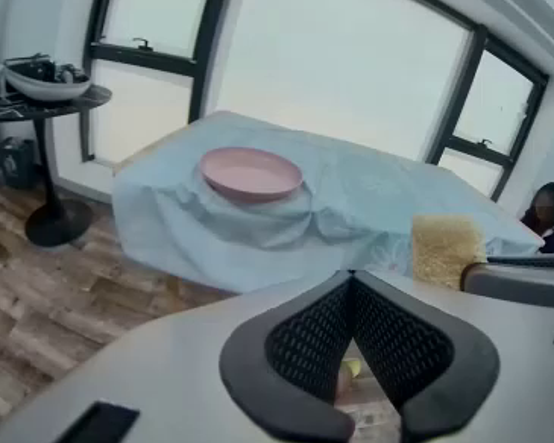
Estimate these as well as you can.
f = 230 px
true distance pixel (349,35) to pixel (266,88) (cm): 60.3
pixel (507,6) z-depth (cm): 46.4
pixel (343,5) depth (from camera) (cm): 89.2
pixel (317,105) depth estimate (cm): 126.1
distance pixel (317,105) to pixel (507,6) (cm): 137.8
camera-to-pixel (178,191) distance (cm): 47.5
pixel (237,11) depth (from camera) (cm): 99.4
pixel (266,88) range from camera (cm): 124.0
